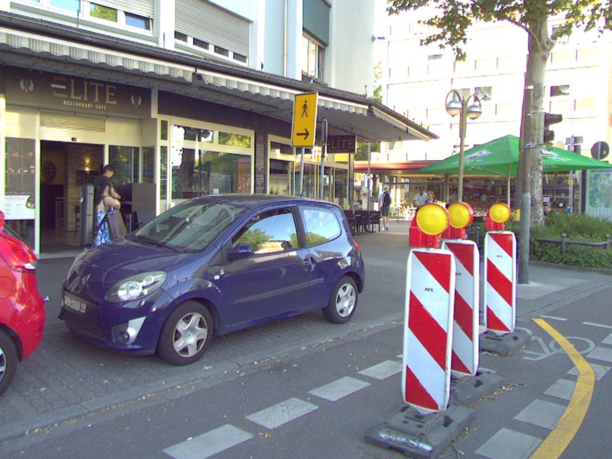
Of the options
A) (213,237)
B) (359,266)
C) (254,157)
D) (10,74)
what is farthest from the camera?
(254,157)

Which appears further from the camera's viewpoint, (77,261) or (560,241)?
(560,241)

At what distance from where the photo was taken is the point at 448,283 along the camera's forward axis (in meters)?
9.34

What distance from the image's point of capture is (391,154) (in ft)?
118

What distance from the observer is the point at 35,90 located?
28.8 ft

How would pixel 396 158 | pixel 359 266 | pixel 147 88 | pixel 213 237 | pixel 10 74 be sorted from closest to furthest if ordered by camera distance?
pixel 213 237
pixel 359 266
pixel 10 74
pixel 147 88
pixel 396 158

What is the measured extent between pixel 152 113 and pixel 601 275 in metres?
9.33

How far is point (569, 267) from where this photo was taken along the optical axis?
11.6 meters

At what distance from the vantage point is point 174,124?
11.2 meters

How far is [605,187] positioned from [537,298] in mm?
10834

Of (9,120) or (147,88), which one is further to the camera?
(147,88)

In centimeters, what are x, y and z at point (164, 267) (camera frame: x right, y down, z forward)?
(-125, 32, 446)

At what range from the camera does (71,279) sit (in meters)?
4.70

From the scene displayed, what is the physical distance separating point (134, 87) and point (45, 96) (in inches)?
75.0

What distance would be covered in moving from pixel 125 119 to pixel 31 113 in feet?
6.70

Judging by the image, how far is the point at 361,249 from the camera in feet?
21.9

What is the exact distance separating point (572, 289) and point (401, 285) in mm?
2758

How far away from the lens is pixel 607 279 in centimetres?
1024

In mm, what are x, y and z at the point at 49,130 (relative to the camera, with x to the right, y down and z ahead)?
(-5101, -1884, 9682)

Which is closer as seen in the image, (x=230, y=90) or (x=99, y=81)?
(x=99, y=81)

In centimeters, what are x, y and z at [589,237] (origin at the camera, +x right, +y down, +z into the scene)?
(613, 16, 1230)

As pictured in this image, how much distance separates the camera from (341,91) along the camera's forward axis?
11.8m

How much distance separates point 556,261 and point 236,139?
7.93 metres
